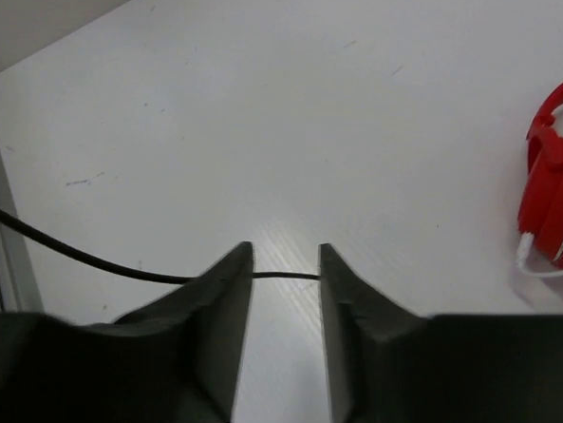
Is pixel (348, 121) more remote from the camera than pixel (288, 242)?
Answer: Yep
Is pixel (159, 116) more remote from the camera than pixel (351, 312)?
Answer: Yep
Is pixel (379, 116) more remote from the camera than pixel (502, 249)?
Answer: Yep
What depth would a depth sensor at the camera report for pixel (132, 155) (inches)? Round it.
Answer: Depth: 15in.
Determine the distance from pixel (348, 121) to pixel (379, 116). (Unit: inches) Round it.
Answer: roughly 1in
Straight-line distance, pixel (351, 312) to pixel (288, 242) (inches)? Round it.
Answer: Approximately 8in.
